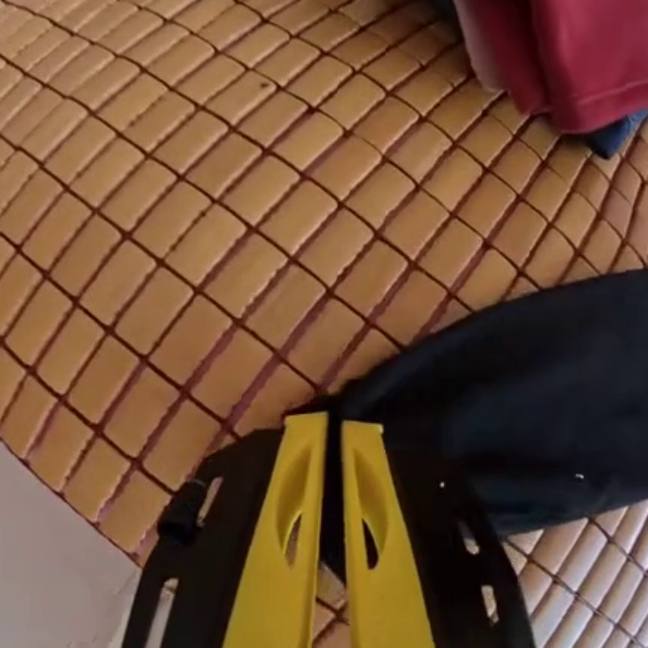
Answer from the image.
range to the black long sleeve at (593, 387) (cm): 17.5
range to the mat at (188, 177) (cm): 17.8
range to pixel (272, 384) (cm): 16.4
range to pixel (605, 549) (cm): 17.2
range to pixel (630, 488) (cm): 17.0
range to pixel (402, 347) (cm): 17.5
